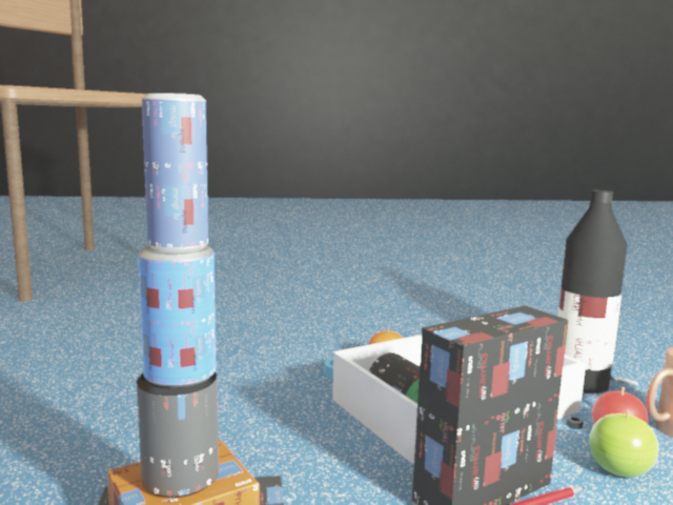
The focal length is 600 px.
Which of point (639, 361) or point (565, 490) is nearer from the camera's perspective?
point (565, 490)

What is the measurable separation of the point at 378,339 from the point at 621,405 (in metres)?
0.373

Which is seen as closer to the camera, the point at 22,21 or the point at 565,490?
the point at 565,490

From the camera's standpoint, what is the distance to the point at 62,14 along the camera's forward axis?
1686 mm

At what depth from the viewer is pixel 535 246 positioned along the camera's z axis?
2.082m

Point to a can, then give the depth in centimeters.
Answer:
(177, 316), 52.3 centimeters

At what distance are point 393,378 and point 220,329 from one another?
47.1 cm

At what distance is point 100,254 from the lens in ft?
5.917

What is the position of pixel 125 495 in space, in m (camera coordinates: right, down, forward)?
(-0.198, 0.228, 0.564)

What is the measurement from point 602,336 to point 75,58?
1.568m

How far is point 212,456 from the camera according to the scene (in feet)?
1.888

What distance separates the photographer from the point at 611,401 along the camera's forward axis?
30.94 inches

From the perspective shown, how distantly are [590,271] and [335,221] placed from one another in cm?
165.8

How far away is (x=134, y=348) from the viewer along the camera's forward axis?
1072 millimetres

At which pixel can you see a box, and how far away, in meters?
(488,407), 0.606 meters

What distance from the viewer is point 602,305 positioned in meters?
0.907

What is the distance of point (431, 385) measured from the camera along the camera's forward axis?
612 millimetres

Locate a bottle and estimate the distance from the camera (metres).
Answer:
(593, 289), 0.904 metres

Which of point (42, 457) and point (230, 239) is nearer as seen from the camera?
point (42, 457)

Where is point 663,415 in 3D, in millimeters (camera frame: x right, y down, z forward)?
(439, 218, 808)
